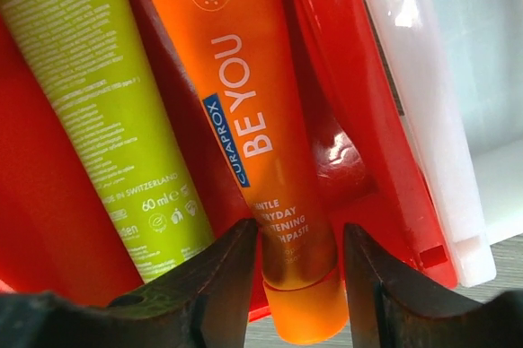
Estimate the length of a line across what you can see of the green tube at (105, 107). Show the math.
True size ≈ 3.4 cm
Edges: (65, 130), (154, 82)
Size in pixels = √((154 - 65)² + (130 - 82)²) = 101 px
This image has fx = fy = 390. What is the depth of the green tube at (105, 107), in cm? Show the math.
Depth = focal length · true size / size in pixels = 390 · 3.4 / 101 = 13.1 cm
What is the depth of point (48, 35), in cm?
12.6
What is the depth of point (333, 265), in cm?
14.5
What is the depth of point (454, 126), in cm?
8.5
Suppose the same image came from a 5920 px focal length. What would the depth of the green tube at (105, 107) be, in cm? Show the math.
Depth = focal length · true size / size in pixels = 5920 · 3.4 / 101 = 199.3 cm
